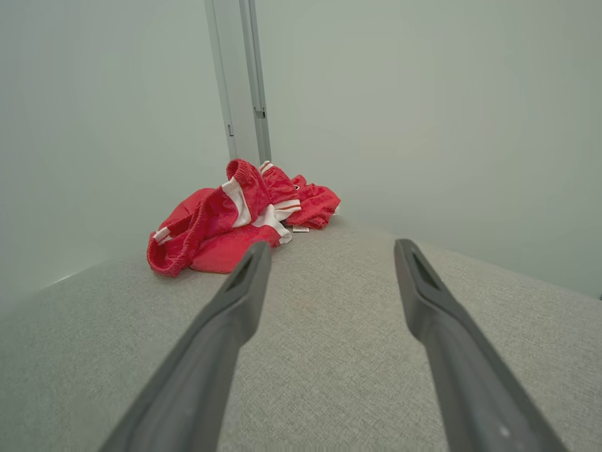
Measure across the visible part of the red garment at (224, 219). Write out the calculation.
Physical size ~ 27.2 cm
Opposite edges: (146, 256), (305, 181)
Size in pixels = sqrt((305 - 146)**2 + (256 - 181)**2) = 176 px
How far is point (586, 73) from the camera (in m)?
0.470
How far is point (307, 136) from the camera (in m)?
0.930
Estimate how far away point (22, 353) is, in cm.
30.8
